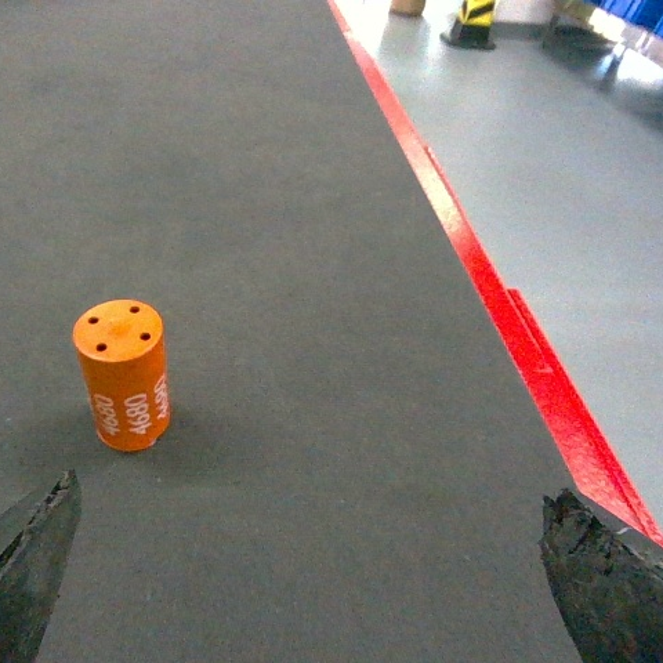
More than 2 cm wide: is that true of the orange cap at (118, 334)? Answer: yes
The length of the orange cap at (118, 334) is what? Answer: 8.8 cm
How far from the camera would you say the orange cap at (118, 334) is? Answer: 27.8 cm
